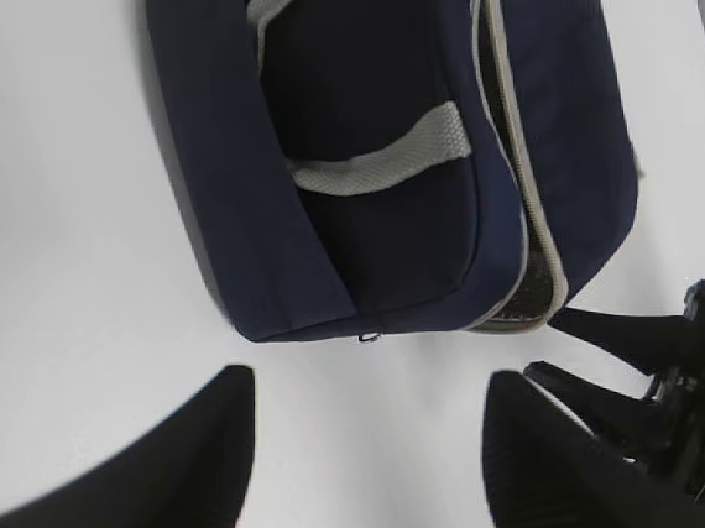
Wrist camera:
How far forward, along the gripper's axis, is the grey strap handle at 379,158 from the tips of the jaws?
15.6 cm along the approach axis.
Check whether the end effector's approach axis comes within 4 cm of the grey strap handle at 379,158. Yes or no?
yes
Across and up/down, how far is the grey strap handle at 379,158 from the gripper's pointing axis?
The gripper should go 0.2 cm to the right and 2.7 cm up.
